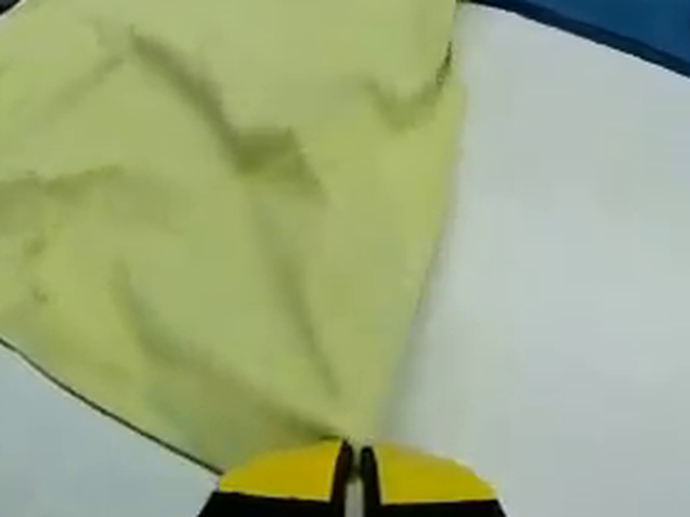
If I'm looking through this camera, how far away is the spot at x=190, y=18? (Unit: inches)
9.0 inches.

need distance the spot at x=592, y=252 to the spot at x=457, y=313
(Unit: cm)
5.0 centimetres.

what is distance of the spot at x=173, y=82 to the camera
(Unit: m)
0.212 metres.

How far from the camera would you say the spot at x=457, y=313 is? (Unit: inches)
6.2 inches.

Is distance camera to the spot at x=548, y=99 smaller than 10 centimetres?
Nope.

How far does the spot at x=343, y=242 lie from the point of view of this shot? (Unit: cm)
15.8 centimetres.

